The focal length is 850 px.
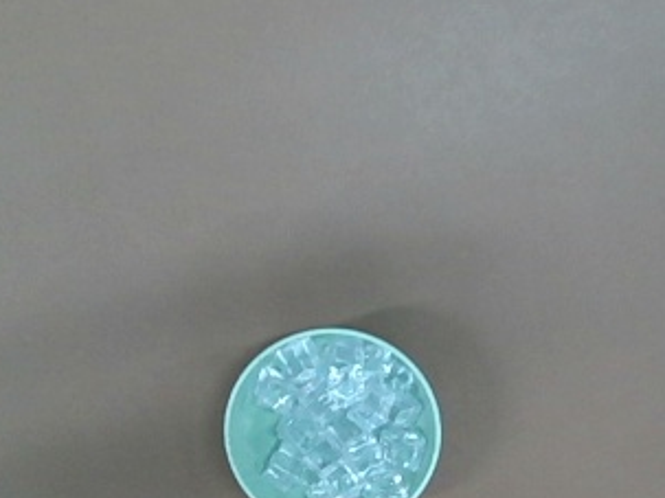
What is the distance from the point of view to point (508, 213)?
0.544 m

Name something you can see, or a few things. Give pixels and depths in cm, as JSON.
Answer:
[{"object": "bowl", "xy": [242, 439], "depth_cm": 53.1}]

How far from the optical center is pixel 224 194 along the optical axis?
557mm

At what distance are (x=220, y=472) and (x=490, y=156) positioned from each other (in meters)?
0.279

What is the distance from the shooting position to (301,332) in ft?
1.848

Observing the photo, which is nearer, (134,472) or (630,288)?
(630,288)

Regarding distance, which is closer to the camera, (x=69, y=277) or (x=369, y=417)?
(x=369, y=417)

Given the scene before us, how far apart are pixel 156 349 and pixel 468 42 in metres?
0.282

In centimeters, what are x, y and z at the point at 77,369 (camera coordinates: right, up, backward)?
(-16.9, -8.2, -57.9)

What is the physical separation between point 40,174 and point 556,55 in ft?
1.094

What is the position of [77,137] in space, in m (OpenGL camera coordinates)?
(-0.159, 0.069, -0.559)

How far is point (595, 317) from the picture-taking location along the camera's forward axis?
547 millimetres

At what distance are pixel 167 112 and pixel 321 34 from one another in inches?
4.25

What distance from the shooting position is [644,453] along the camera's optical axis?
0.555 m

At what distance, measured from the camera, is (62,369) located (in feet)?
1.901

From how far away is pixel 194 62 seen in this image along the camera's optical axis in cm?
54.8

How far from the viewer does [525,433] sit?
0.560m
